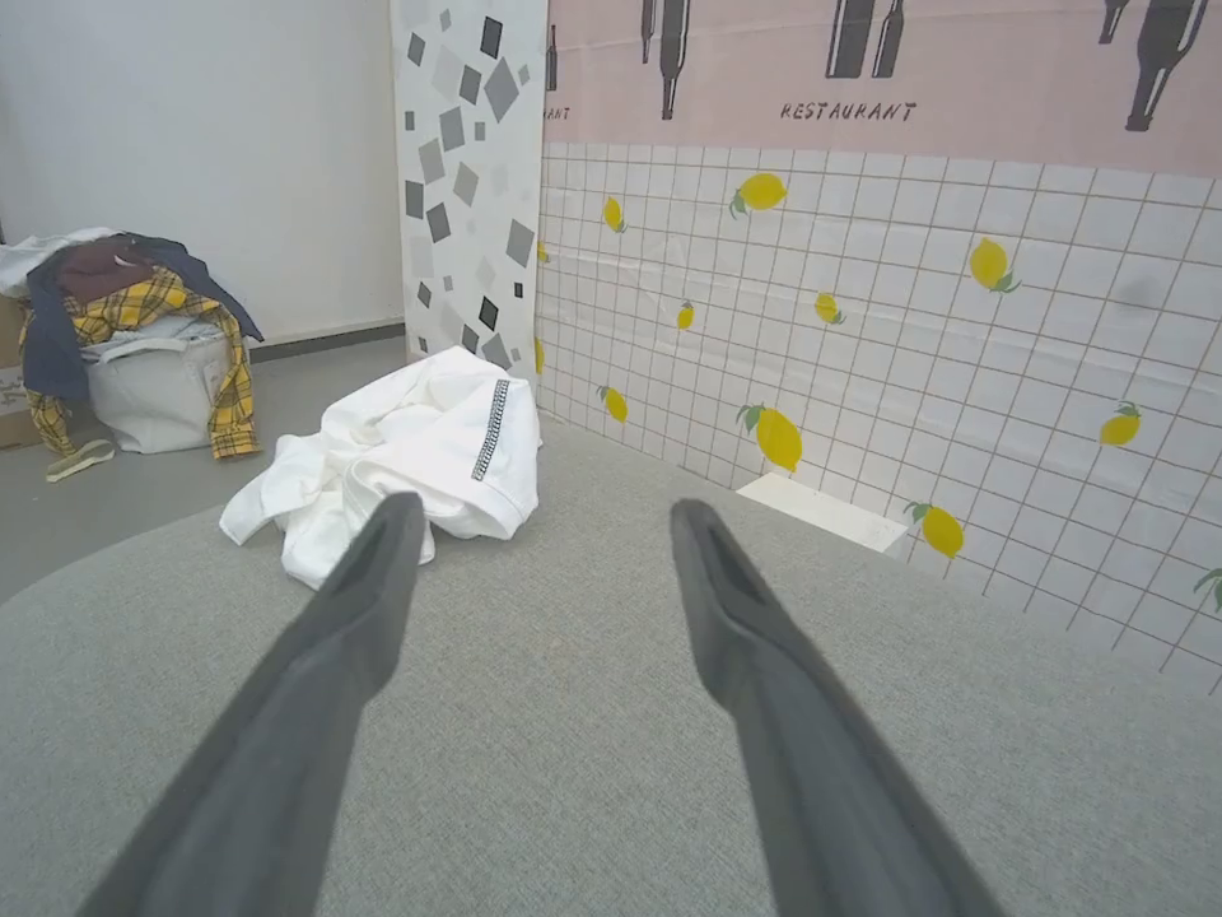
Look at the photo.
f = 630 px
If the camera turned toward the white bag at pixel (153, 373) and badly overshot, from which edge of the view would the white bag at pixel (153, 373) leave, right or left?
right
Which side of the image centre is crowded by the yellow plaid cloth at pixel (120, 313), left or right?
left
